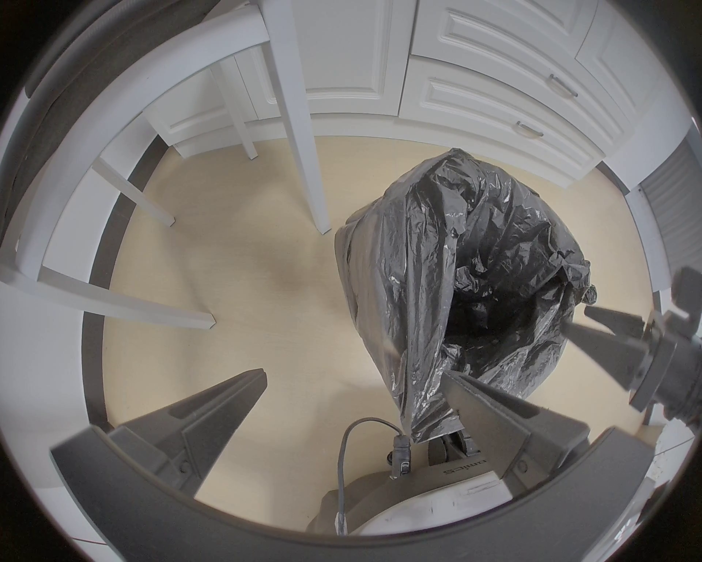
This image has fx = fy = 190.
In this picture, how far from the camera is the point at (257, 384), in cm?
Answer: 8.5
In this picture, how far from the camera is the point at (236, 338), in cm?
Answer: 35.4
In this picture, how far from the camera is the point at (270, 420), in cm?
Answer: 31.3
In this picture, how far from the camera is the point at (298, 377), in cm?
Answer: 33.7
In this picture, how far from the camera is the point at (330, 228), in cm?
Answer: 41.0
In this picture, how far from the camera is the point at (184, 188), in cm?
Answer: 46.5
